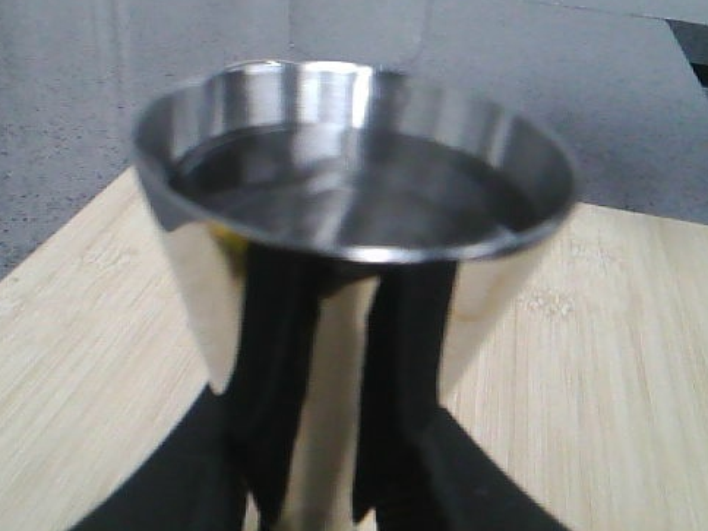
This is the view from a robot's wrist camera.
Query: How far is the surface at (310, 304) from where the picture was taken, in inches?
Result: 2.5 inches
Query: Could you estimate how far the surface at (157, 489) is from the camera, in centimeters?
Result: 7.9 centimeters
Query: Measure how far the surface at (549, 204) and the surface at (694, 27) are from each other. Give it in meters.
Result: 0.739 meters
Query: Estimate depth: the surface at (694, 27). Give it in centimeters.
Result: 71.4 centimeters
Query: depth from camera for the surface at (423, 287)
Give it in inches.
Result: 2.6 inches
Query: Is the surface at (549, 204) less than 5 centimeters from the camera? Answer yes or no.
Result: no
